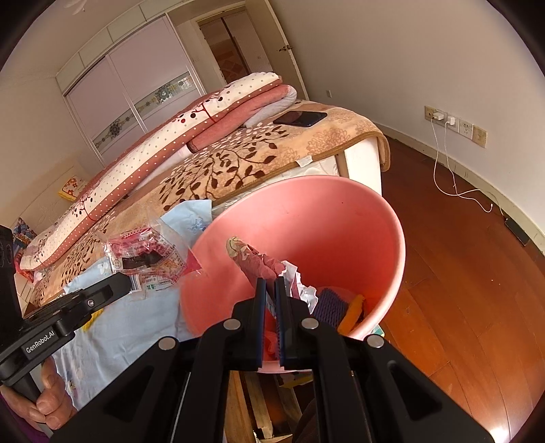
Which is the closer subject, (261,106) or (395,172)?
(261,106)

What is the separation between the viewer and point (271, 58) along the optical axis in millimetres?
2345

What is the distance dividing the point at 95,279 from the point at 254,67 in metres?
3.591

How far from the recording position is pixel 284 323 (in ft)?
0.267

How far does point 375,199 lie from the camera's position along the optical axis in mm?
181

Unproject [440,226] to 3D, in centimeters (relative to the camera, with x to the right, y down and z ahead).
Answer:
(69.2, -2.0, 64.7)

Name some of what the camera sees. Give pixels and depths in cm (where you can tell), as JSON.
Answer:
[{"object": "dark red crumpled wrapper", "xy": [253, 260], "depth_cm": 15.0}, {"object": "charger cable", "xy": [453, 177]}, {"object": "pink bin", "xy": [324, 222], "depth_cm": 28.0}]

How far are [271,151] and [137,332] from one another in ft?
1.344

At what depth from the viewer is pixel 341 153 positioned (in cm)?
43.3

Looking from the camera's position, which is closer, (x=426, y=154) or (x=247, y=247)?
(x=247, y=247)

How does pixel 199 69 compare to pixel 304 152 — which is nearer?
pixel 304 152

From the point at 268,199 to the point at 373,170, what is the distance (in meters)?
0.341

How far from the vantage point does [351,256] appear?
0.283m

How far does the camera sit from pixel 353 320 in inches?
11.46

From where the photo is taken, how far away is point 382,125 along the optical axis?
4.167 feet

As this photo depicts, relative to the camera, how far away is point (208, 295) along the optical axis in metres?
0.229

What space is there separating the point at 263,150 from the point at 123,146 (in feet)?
8.986

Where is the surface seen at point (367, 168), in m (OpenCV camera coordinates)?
(0.237, -0.154, 0.462)
